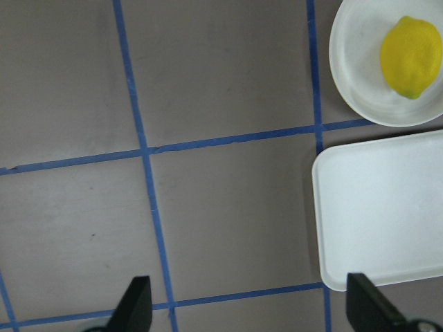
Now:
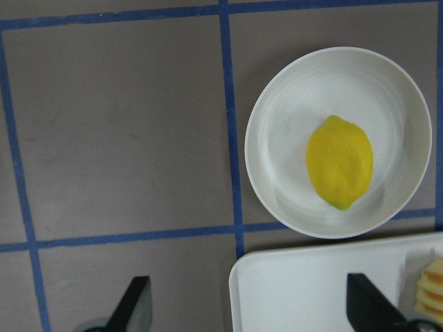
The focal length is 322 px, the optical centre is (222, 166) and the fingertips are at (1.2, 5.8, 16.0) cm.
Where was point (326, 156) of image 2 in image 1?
[404, 48]
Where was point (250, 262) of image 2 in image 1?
[328, 156]
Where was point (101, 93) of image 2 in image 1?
[200, 13]
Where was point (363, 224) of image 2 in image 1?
[430, 114]
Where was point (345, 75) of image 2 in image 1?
out of view
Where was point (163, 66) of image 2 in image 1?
out of view
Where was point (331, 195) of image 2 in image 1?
[406, 83]
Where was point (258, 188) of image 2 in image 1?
[340, 86]
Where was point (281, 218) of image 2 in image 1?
[360, 111]
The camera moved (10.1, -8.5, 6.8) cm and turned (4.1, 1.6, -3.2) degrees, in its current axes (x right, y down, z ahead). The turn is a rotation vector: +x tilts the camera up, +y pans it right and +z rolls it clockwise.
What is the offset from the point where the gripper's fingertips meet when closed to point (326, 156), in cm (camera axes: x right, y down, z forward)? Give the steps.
In image 1: (404, 48)
Lens distortion: small
Corrected for the turn = (404, 48) rotated by (-4.1, -1.6, 3.2) degrees = (394, 85)
Parallax in y = 85 - 156 = -71 px
Pixels from centre = 85 - 166 = -81 px
Depth = (focal length × move down - pixels from centre × move ahead) / parallax = (322 × (-8.5) - (-81) × 6.8) / (-71) = (-2737 - (-550.8)) / (-71) = -2186.2 / (-71) = 30.8 cm
Right of the camera = (x - centre x) × depth / focal length = (326 - 222) × 30.8 / 322 = 9.9 cm
Down from the camera = (y - centre y) × depth / focal length = (156 - 166) × 30.8 / 322 = -1.0 cm
From the fingertips = (right, down, depth) - fingertips = (9.9, -1.0, 30.8) - (1.2, 5.8, 16.0) = (8.7, -6.8, 14.8) cm
Would closing now pinch that exact spot? no
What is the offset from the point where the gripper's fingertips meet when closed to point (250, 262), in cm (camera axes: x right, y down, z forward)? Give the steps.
In image 1: (328, 156)
Lens distortion: small
Corrected for the turn = (328, 156) rotated by (-4.1, -1.6, 3.2) degrees = (318, 185)
Parallax in y = 185 - 262 = -77 px
Pixels from centre = 185 - 166 = 19 px
Depth = (focal length × move down - pixels from centre × move ahead) / parallax = (322 × (-8.5) - 19 × 6.8) / (-77) = (-2737 - 129.2) / (-77) = -2866.2 / (-77) = 37.2 cm
Right of the camera = (x - centre x) × depth / focal length = (250 - 222) × 37.2 / 322 = 3.2 cm
Down from the camera = (y - centre y) × depth / focal length = (262 - 166) × 37.2 / 322 = 11.1 cm
From the fingertips = (right, down, depth) - fingertips = (3.2, 11.1, 37.2) - (1.2, 5.8, 16.0) = (2.0, 5.3, 21.2) cm
Would closing now pinch that exact spot? no
